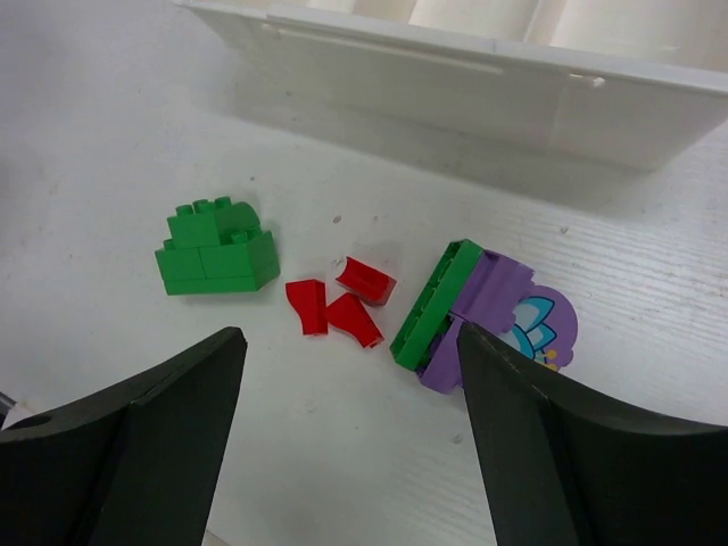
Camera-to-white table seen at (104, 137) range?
13.8 inches

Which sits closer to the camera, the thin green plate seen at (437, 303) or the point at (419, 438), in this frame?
the thin green plate seen at (437, 303)

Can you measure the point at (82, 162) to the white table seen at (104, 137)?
1.1 inches

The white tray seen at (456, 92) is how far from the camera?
8.3 inches

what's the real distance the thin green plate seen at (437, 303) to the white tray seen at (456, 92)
3.9 inches

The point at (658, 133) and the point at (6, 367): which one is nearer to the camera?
the point at (658, 133)

